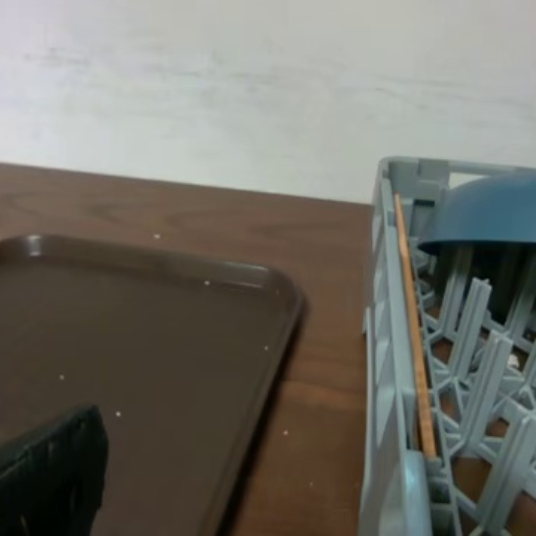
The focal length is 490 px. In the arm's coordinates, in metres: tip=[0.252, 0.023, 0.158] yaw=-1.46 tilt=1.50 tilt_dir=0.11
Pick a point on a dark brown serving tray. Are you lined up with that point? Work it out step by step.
Dark brown serving tray: at (60, 322)
Going straight down, the gripper lands: below the image
Error right in the image ≈ -0.207 m
Error up in the image ≈ 0.238 m
Image right, in the arm's axes = (cos(yaw), sin(yaw)) = (cos(-1.46), sin(-1.46)) = (0.111, -0.994)
Image up, in the arm's axes = (-sin(yaw), cos(yaw)) = (0.994, 0.111)
Move = error right * image right + error up * image up = -0.207 * (0.111, -0.994) + 0.238 * (0.994, 0.111) = (0.214, 0.232) m
Target = tip + move = (0.252, 0.023) + (0.214, 0.232) = (0.466, 0.255) m
Distance to move = sqrt(0.214^2 + 0.232^2) = 0.316 m
Lined up (within 0.02 m)? 0.316 >= 0.02, so no
